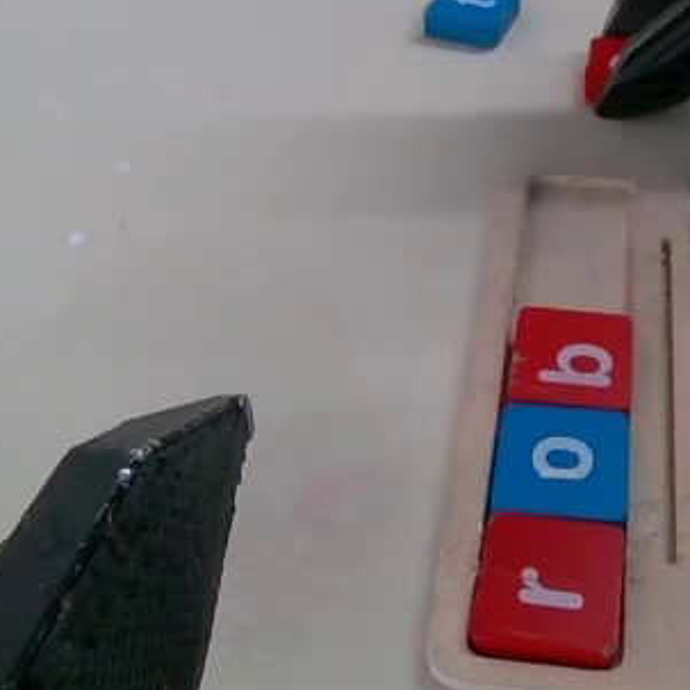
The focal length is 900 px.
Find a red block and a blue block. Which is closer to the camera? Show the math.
Red block: pixel (549, 584), depth ≈ 19.0 cm
Blue block: pixel (570, 442), depth ≈ 21.3 cm
Compare the depths: 19.0 < 21.3
Closer to the camera: red block
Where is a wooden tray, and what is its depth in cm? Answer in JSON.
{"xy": [600, 244], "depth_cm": 26.3}
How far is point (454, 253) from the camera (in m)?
0.263
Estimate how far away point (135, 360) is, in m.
0.236
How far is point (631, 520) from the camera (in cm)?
20.4
